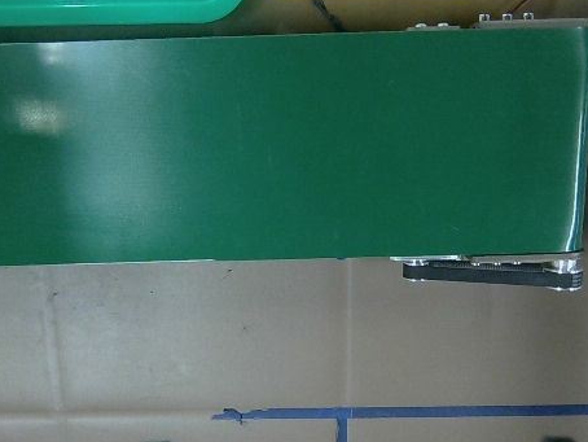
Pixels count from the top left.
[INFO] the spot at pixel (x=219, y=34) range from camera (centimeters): 45.8
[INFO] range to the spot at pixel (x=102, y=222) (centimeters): 41.5
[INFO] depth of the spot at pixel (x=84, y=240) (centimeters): 41.8
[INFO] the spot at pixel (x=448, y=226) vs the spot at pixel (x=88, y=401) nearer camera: spot at pixel (x=448, y=226)
